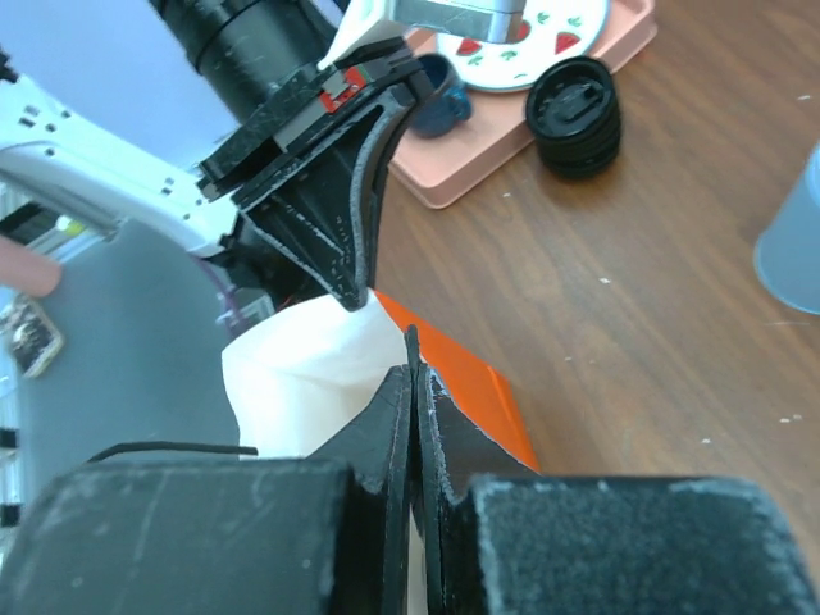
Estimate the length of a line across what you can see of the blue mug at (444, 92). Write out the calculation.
Real span: about 8.3 cm
Edges: (439, 135), (448, 59)
Span in pixels = sqrt((448 - 439)^2 + (135 - 59)^2) = 77 px
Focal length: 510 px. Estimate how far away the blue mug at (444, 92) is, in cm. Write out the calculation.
Distance = focal length * real span / span in pixels = 510 * 8.3 / 77 = 55.0 cm
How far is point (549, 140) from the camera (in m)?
0.50
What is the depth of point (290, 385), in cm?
27.0
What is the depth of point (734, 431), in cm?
43.0
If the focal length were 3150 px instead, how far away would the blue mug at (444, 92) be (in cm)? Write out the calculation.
Distance = focal length * real span / span in pixels = 3150 * 8.3 / 77 = 339.5 cm
